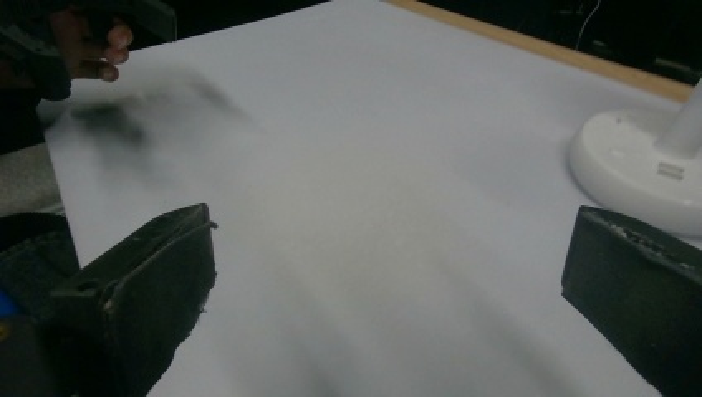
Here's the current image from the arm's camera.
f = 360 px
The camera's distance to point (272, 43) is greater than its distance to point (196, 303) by 405 millimetres.
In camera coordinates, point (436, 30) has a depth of 500 millimetres.
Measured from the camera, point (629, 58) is 1753 millimetres away.
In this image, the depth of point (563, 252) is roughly 225 millimetres.
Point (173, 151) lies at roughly 313 millimetres from the camera.
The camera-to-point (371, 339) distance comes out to 189 millimetres.
